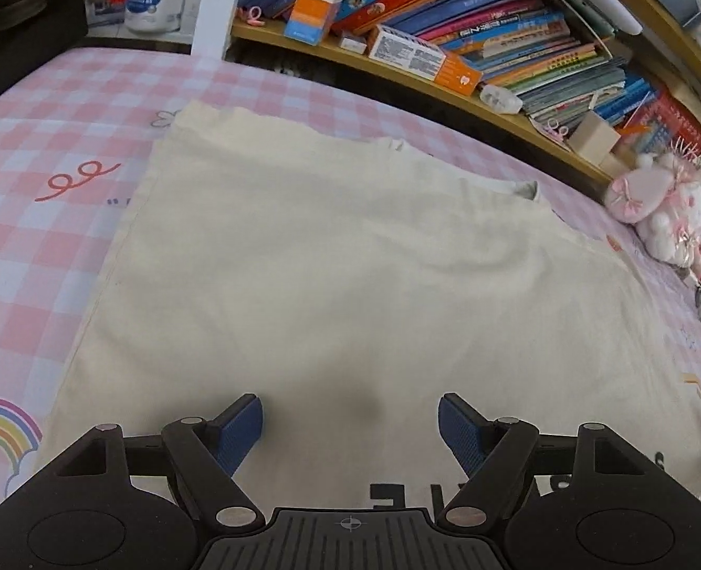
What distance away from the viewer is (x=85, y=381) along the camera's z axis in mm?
140

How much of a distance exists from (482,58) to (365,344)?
1.539ft

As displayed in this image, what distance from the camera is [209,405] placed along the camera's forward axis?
157mm

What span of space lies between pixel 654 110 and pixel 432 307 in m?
0.602

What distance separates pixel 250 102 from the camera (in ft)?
1.087

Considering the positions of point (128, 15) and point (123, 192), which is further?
point (128, 15)

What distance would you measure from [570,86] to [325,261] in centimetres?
51.2

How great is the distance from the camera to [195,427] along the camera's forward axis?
98mm

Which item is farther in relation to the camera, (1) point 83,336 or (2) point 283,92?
(2) point 283,92

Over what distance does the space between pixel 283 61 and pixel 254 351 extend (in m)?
0.425

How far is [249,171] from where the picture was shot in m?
0.261

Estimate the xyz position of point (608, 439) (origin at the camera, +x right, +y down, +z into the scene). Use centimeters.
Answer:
(6.6, 3.8, 7.9)

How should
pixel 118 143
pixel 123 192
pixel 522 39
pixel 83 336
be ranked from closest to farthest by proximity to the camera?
pixel 83 336, pixel 123 192, pixel 118 143, pixel 522 39

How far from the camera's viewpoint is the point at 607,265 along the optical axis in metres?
0.391

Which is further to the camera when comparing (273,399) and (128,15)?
(128,15)

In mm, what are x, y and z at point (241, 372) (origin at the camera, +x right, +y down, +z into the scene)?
(-50, 40, 172)

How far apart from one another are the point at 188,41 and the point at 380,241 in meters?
0.398

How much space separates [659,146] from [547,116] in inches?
9.25

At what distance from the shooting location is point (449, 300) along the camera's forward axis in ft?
0.826

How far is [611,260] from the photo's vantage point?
1.319 ft

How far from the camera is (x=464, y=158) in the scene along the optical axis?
1.345 feet

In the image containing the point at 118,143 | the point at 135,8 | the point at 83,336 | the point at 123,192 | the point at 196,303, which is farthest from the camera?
the point at 135,8

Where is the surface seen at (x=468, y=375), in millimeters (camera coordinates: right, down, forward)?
(69, 52, 218)
